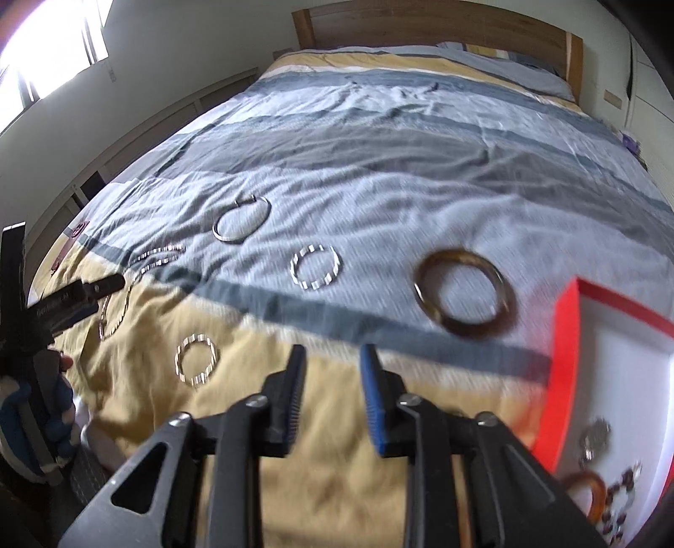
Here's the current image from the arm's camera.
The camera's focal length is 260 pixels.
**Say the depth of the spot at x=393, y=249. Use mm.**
The camera is 205 millimeters from the spot at x=393, y=249.

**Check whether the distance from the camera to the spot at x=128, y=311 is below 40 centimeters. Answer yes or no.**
yes

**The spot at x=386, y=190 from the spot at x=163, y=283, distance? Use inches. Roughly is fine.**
Straight line: 10 inches.

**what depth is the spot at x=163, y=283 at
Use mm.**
Close to 227 millimeters.

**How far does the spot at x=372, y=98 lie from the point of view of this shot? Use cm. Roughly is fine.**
About 51 centimeters.

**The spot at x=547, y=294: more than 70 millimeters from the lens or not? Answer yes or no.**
yes

